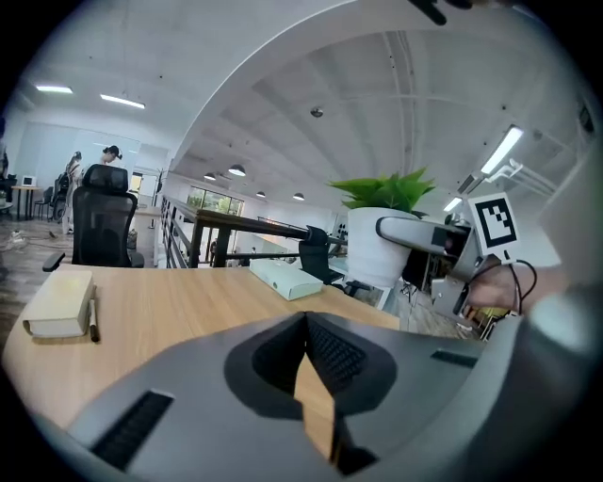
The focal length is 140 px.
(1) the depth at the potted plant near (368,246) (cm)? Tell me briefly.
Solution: About 17.1 centimetres from the camera.
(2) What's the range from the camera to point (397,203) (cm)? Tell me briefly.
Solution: 15.6 centimetres.
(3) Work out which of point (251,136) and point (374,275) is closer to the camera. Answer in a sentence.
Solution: Point (374,275) is closest.
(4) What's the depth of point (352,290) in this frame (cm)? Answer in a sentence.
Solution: Its depth is about 134.9 centimetres.
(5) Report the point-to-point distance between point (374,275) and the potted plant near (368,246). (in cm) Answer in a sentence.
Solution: That's roughly 4.2 centimetres.
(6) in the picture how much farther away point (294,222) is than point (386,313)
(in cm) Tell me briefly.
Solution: 611.0 centimetres farther.
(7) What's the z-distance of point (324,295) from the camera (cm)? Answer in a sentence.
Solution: It's about 68.2 centimetres away.
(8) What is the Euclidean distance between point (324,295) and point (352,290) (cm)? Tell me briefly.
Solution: Roughly 81.8 centimetres in a straight line.
